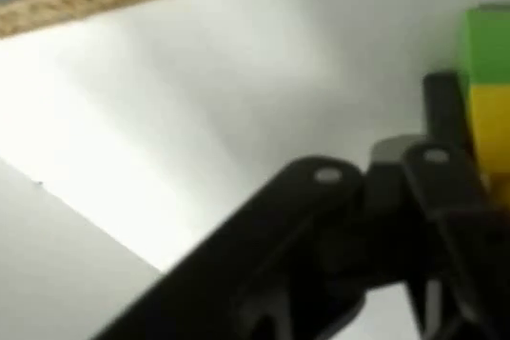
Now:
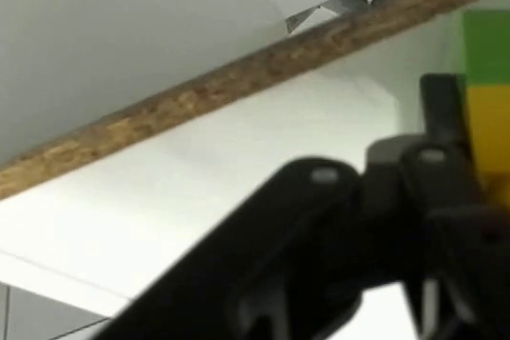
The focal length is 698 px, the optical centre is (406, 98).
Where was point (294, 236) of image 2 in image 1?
on the gripper
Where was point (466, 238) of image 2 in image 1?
on the gripper
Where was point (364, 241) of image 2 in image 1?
on the gripper
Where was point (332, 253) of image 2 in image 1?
on the gripper
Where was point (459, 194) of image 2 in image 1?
on the gripper
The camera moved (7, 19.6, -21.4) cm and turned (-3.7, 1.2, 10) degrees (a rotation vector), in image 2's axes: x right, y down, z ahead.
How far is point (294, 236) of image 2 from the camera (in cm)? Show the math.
Match in image 1: it moves with the camera, so can't triangulate
Depth by eye ≈ 10.1 cm
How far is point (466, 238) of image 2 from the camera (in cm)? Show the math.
Match in image 1: it moves with the camera, so can't triangulate
Depth by eye ≈ 9.5 cm
